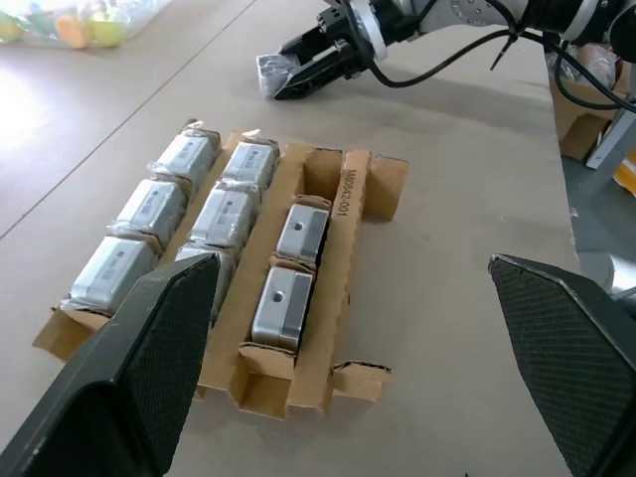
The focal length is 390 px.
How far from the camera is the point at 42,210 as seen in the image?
262 mm

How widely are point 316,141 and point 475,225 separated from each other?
5.78 inches

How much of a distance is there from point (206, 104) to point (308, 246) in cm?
22.5

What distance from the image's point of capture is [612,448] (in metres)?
0.061

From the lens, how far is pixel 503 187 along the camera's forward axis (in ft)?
0.991

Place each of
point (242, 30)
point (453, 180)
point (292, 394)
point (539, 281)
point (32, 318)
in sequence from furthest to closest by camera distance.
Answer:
point (242, 30) > point (453, 180) > point (32, 318) > point (292, 394) > point (539, 281)

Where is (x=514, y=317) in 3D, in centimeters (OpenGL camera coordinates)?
(4.6, -1.8, -9.1)

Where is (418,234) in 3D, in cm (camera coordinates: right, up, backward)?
(6.9, 0.5, -26.7)

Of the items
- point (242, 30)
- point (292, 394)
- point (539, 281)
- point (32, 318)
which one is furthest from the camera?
point (242, 30)

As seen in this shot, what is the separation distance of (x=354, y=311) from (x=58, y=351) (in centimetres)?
15.3

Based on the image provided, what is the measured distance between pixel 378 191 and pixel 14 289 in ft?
0.748

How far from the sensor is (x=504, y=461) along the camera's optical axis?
0.171 metres

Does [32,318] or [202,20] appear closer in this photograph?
[32,318]

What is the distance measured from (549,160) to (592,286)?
0.979 feet

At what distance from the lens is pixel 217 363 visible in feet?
0.583

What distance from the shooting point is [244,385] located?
0.626 feet

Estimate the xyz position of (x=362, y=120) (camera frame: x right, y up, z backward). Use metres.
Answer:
(0.040, 0.109, -0.352)

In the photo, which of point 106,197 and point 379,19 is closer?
point 106,197

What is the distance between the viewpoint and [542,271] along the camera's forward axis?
81 millimetres

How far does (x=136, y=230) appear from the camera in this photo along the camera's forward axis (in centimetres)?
21.3

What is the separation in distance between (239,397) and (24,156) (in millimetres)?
255

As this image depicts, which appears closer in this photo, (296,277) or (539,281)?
(539,281)

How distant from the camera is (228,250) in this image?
0.681 ft
